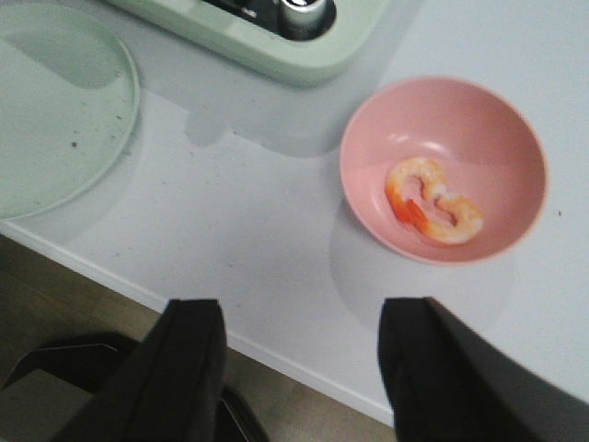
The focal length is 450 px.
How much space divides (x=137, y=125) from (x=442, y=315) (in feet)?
1.028

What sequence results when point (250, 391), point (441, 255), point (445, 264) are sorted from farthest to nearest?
point (250, 391)
point (441, 255)
point (445, 264)

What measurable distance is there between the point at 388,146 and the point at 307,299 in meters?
0.128

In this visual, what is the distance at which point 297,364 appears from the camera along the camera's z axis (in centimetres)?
30.7

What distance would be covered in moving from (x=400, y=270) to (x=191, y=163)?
6.94 inches

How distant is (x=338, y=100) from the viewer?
37.1 centimetres

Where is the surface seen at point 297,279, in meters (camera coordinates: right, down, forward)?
(0.004, 0.050, 0.326)

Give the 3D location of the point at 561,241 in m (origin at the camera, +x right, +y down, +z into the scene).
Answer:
(0.201, 0.023, 0.341)

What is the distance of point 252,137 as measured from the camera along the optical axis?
14.12 inches

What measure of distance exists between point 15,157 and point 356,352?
287 mm

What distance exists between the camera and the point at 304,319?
317 millimetres

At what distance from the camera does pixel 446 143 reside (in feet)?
1.125

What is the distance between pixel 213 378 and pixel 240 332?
8.69 inches

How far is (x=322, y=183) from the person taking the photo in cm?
34.9

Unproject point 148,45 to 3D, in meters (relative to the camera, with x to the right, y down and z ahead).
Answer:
(-0.119, -0.137, 0.380)

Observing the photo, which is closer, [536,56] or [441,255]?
[441,255]

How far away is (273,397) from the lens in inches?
41.45

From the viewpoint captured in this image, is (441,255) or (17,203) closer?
(441,255)

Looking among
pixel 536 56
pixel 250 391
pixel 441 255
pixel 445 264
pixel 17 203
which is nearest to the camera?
pixel 445 264

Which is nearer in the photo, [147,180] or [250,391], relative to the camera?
[147,180]

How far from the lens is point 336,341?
31.3 cm

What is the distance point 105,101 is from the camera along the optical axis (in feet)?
1.170

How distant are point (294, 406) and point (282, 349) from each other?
0.820m
